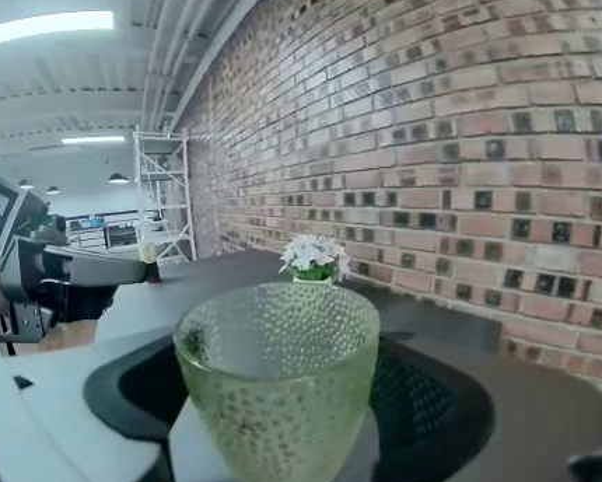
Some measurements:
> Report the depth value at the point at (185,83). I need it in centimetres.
210.7
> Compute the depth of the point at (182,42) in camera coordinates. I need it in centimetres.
128.0
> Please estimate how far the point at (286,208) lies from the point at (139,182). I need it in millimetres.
1984
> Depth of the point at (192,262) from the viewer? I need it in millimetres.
1001
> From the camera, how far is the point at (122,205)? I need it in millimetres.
3733
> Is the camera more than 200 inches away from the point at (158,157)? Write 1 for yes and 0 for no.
0
